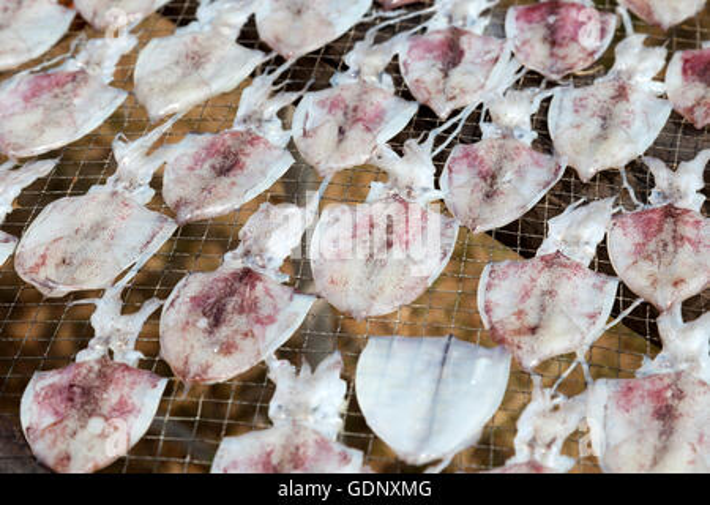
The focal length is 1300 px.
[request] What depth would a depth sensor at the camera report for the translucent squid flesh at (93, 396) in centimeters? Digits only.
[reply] 83.5
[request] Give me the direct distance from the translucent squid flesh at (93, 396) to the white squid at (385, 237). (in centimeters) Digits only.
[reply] 22.4
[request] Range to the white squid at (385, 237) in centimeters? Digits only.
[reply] 90.1
